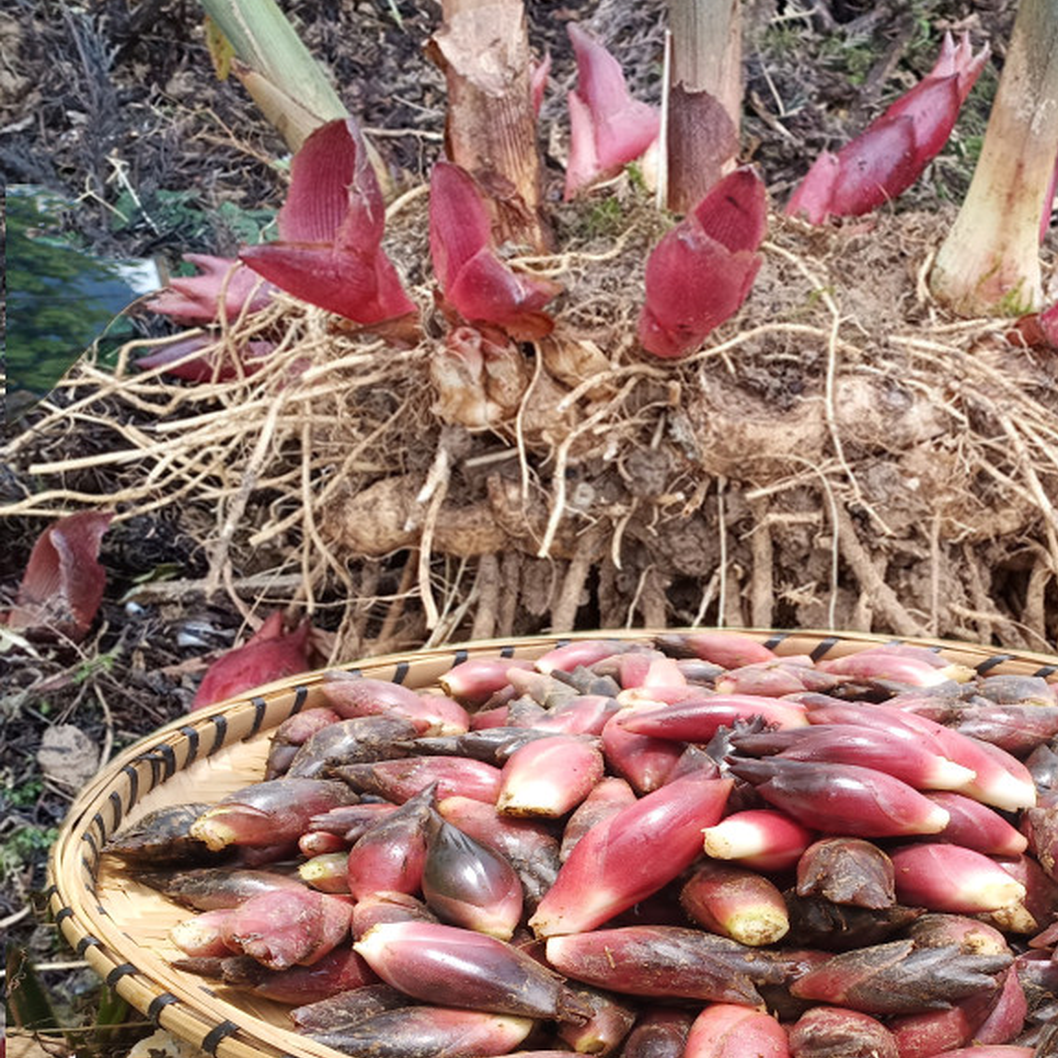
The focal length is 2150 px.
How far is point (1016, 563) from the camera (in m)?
0.874
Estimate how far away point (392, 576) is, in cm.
89.5
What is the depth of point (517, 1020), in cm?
60.4
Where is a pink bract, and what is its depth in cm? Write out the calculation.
Position in the image: (333, 232)
Edges: (319, 129), (346, 317)
Size in the image = √((346 − 319)² + (317 − 129)²) = 190 px
Actual size ≈ 6.9 cm
Distance = focal length × actual size ÷ size in the image = 2150 × 6.9 ÷ 190 = 78.1 cm
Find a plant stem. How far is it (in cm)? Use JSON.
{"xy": [484, 21], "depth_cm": 82.1}
